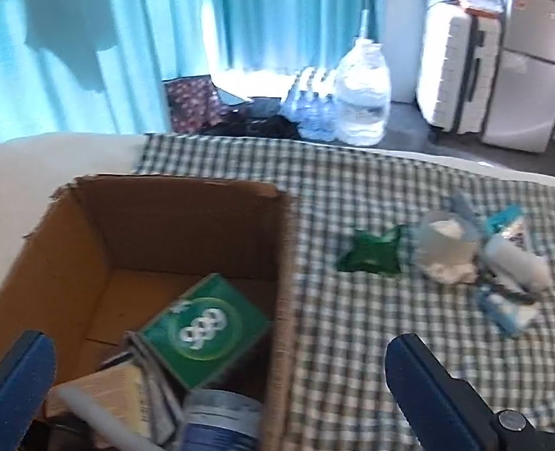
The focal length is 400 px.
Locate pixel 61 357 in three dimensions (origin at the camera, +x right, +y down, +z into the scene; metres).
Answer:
(-0.214, 0.136, 0.347)

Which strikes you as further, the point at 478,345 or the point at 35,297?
the point at 478,345

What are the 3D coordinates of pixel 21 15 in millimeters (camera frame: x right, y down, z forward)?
(-568, -488, 688)

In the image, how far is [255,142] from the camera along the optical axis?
59.9 cm

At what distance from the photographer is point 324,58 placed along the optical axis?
82.45 inches

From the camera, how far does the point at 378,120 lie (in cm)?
169.5

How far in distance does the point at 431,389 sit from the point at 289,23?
7.232 ft

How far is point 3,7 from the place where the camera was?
0.64 meters

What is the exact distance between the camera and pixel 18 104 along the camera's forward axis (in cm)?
79.0

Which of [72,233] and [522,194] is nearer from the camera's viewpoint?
[72,233]

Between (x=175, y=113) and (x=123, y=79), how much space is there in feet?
1.52

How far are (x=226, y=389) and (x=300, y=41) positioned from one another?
208.0 centimetres

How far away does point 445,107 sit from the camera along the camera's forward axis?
1.70 metres

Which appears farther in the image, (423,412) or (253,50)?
(253,50)

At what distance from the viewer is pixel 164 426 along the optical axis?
29.4 cm

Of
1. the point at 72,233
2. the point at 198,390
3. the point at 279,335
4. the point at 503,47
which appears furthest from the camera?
the point at 503,47

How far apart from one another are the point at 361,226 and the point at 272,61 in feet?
6.22

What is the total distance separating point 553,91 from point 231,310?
1956mm

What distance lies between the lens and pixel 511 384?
36.1 centimetres

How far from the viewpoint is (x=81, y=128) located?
99.8cm

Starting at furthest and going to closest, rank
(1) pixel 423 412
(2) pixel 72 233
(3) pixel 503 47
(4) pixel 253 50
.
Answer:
(4) pixel 253 50, (3) pixel 503 47, (2) pixel 72 233, (1) pixel 423 412

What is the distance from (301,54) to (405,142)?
784 millimetres

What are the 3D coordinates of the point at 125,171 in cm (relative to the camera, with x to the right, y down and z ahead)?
(-23.0, -8.3, 57.7)
